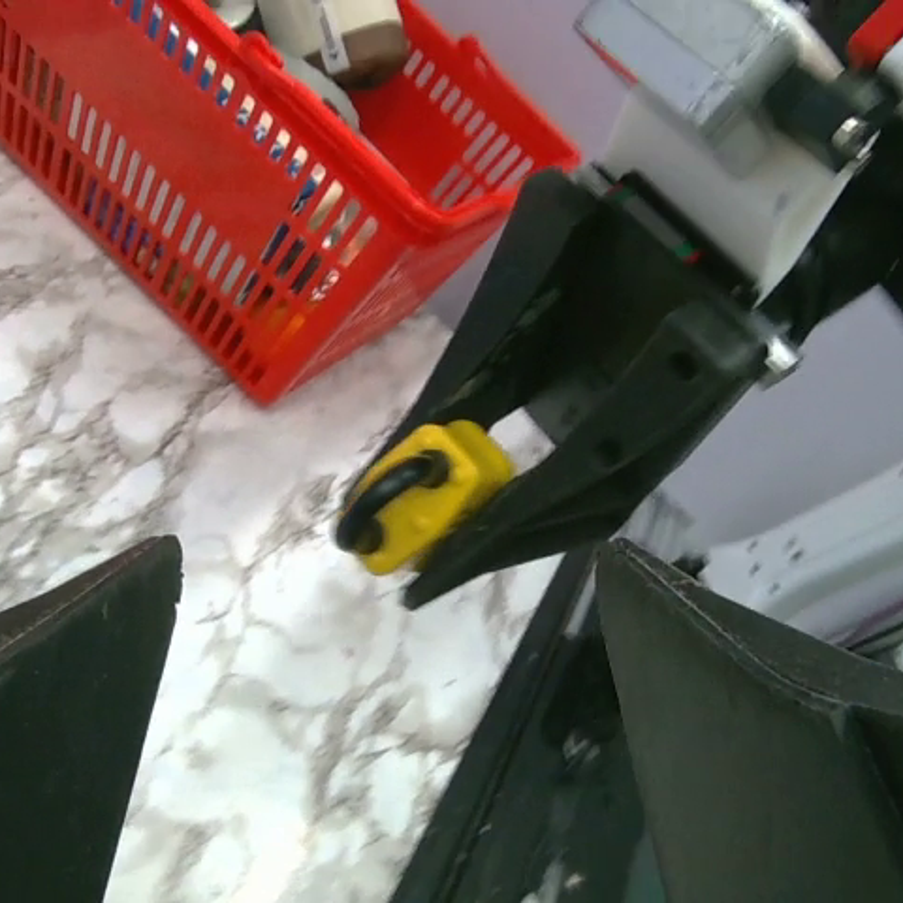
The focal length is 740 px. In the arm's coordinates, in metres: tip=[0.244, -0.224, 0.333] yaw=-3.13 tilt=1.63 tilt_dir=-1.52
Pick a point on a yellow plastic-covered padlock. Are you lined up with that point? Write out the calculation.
Yellow plastic-covered padlock: pixel (414, 522)
Where the gripper would land if it went straight down: (41, 893)
Gap right in the picture ≈ 0.025 m
Gap up in the picture ≈ 0.038 m
Picture right, in the arm's axes = (cos(yaw), sin(yaw)) = (cos(-3.13), sin(-3.13)) = (-1.000, -0.012)
Picture up, in the arm's axes = (-sin(yaw), cos(yaw)) = (0.012, -1.000)
Move = gap right × picture right + gap up × picture up = 0.025 × (-1.000, -0.012) + 0.038 × (0.012, -1.000) = (-0.025, -0.038) m
Target = tip + move = (0.244, -0.224) + (-0.025, -0.038) = (0.219, -0.262) m
Length of the move = √((-0.025)² + (-0.038)²) = 0.045 m
Lined up (within 0.02 m)? 0.045 ≥ 0.02, so no
